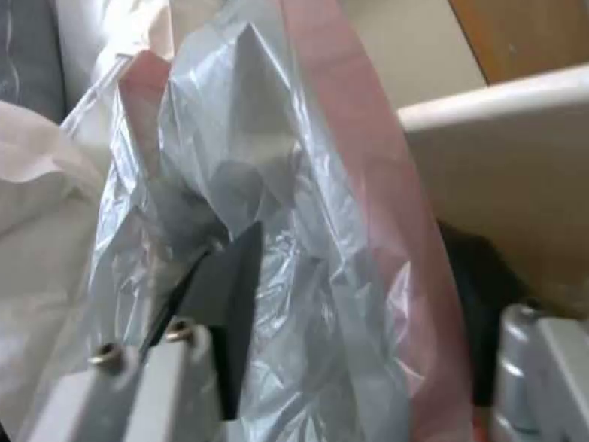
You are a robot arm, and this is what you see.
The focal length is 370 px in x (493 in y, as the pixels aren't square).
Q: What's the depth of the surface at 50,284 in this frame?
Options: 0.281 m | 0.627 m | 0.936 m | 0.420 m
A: 0.420 m
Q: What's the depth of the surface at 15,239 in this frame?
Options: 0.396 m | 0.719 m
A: 0.396 m
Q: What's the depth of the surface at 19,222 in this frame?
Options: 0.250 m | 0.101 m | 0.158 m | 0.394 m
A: 0.394 m
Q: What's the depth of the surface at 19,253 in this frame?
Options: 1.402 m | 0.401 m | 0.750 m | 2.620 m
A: 0.401 m
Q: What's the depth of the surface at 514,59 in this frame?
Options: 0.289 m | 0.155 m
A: 0.289 m
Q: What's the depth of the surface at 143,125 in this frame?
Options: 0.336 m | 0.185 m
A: 0.185 m
